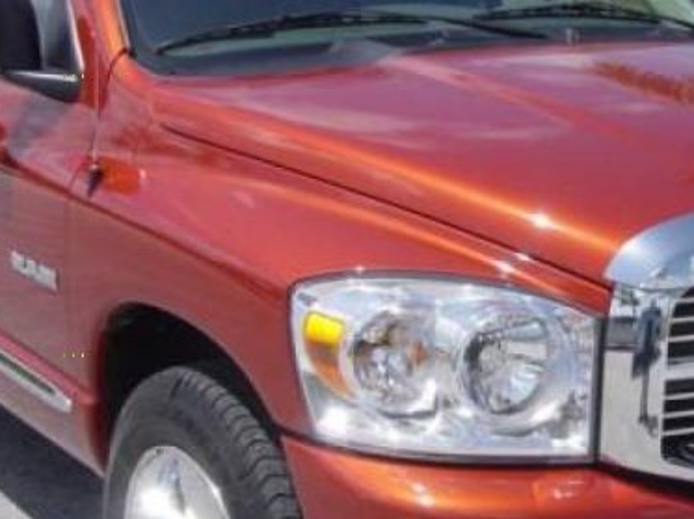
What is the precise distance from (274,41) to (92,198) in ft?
1.88

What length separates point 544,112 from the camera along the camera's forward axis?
3.15m

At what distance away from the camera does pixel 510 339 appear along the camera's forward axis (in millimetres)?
2632

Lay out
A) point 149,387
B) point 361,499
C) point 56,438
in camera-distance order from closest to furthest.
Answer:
point 361,499
point 149,387
point 56,438

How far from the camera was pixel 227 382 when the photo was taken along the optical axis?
3104 mm

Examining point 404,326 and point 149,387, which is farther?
point 149,387

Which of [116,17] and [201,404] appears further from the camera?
[116,17]

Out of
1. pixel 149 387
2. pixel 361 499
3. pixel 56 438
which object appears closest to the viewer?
pixel 361 499

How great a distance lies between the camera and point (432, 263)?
2.72 m

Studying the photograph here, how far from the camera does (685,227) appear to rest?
262cm

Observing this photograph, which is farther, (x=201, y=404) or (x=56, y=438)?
(x=56, y=438)

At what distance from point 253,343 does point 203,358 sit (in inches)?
16.3

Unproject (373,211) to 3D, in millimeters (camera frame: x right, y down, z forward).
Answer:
(46, -85, 2863)

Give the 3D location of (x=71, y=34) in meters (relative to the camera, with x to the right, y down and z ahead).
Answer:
(-0.63, -0.51, 3.77)

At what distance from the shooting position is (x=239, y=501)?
9.54 feet

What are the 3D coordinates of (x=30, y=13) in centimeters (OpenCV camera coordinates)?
(-72, -56, 377)

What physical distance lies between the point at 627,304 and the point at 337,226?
1.86ft

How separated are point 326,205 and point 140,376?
88 centimetres

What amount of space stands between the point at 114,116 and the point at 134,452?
2.41 ft

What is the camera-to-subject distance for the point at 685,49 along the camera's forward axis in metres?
3.88

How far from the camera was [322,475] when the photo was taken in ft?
8.89

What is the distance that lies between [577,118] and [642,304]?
657 mm

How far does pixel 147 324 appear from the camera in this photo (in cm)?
345
